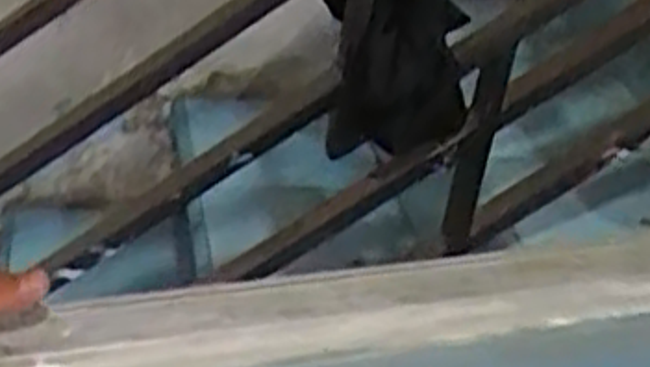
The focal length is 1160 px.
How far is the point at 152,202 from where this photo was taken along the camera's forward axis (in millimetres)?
1887

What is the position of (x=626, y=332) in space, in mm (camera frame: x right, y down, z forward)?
(166, 82, 634)

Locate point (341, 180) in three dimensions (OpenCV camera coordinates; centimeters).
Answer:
(2.4, -0.4, 169.1)

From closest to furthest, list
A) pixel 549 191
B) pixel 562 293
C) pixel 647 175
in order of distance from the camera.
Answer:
pixel 562 293
pixel 549 191
pixel 647 175

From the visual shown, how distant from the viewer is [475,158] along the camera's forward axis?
1033 mm

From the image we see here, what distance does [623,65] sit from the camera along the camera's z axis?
54.47 inches

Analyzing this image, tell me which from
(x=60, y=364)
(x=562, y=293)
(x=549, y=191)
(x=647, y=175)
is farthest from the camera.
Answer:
(x=647, y=175)

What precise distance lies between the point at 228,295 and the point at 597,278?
0.20 meters

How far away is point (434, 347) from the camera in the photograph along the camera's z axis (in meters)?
0.61

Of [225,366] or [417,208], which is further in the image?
[417,208]

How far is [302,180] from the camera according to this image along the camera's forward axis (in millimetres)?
1685

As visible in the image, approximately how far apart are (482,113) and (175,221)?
860 millimetres

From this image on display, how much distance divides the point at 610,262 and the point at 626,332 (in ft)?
0.16

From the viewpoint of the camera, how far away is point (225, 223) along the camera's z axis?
152.8 centimetres

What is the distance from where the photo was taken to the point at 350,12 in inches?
37.61

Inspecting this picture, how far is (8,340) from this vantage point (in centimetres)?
57.6

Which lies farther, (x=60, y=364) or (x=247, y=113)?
(x=247, y=113)

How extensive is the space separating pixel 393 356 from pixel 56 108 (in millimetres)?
1393

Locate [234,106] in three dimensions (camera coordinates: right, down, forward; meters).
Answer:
(-0.137, -0.116, 1.764)

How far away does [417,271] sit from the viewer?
0.63 m

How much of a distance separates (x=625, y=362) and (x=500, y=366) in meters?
0.07

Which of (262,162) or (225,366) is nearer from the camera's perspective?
(225,366)

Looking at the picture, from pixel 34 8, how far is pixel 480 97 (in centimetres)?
37.4
